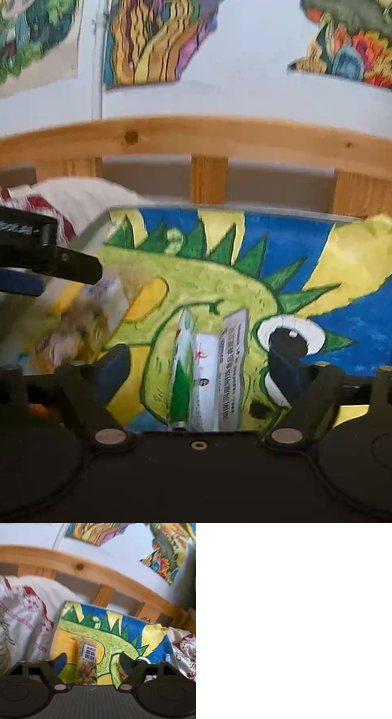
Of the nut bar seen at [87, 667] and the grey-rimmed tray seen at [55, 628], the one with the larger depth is the grey-rimmed tray.
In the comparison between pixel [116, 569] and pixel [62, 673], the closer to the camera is pixel [62, 673].
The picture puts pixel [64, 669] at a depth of 185 mm.
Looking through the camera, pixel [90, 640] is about 252 mm away.
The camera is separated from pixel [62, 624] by 253 mm.
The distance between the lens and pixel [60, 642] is 221 mm.
